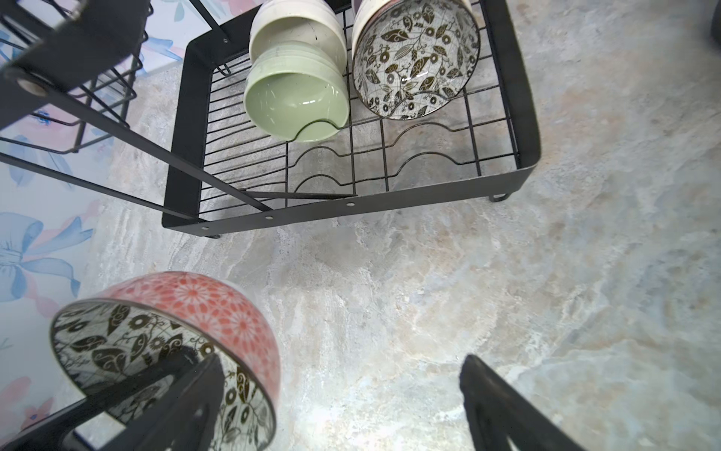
In this image, would the dish rack at (x=81, y=66) be right or left of the leaf-patterned bowl at (x=419, y=41)? left
The dish rack at (x=81, y=66) is staying where it is; to get the leaf-patterned bowl at (x=419, y=41) there, must it go farther from the camera or closer to it? closer
which vertical way in the frame should the gripper move to line up with the leaf-patterned bowl at (x=419, y=41)? up
